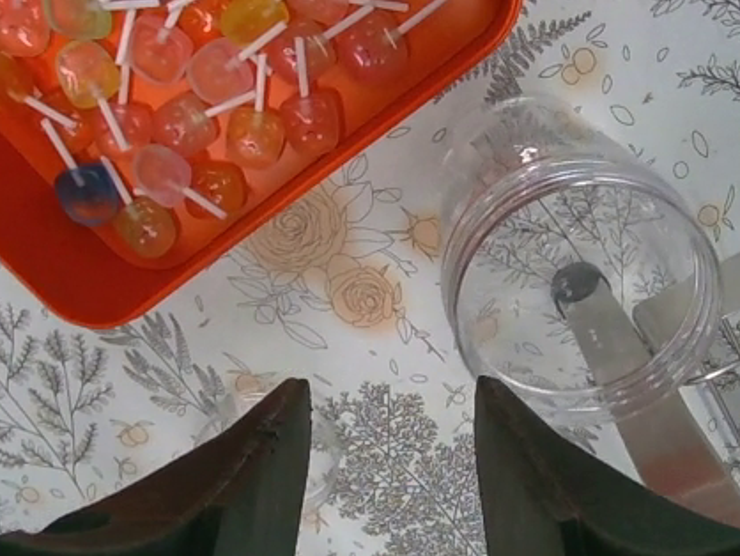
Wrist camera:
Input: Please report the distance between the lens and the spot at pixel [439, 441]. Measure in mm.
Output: Roughly 312 mm.
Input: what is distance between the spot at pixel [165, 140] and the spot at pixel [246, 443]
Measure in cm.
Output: Looks like 17.9 cm.
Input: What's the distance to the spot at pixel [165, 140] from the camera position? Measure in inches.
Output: Approximately 10.2 in.
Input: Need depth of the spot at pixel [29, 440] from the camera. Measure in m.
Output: The camera is 0.326 m from the spot at pixel [29, 440].
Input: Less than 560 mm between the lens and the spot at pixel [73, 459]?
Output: Yes
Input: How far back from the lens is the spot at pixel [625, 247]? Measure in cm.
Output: Maybe 27.2 cm.
